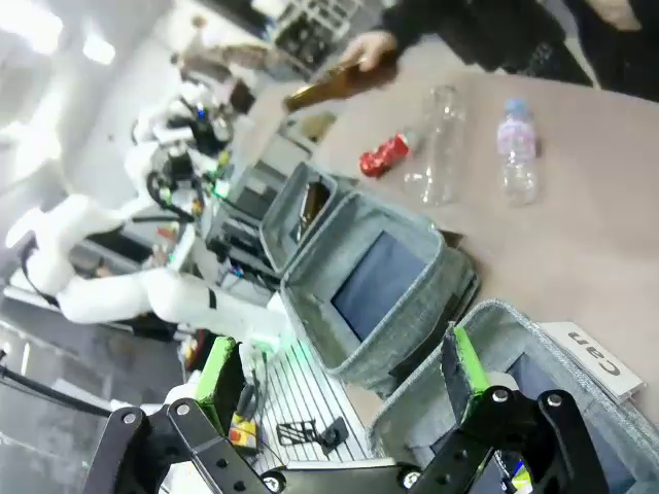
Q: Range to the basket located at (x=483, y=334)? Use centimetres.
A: The basket located at (x=483, y=334) sits about 37.7 cm away.
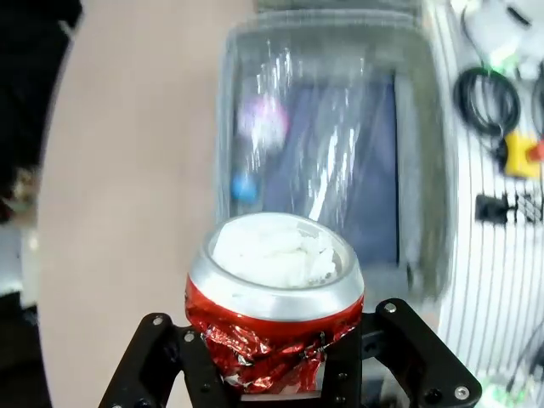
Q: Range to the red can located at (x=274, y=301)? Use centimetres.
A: The red can located at (x=274, y=301) sits about 9.5 cm away.
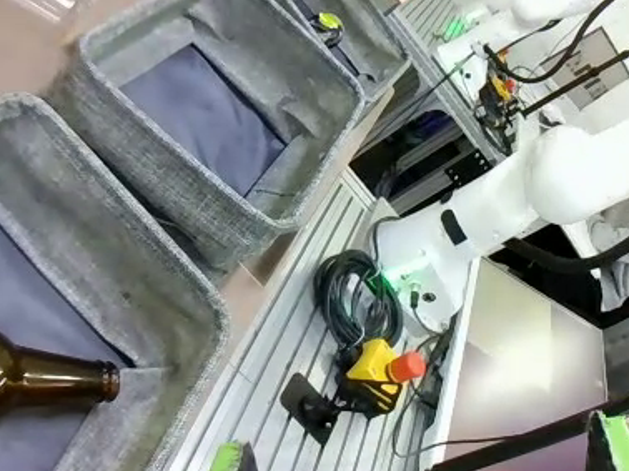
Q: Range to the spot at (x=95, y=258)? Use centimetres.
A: The spot at (x=95, y=258) sits about 42.0 cm away.
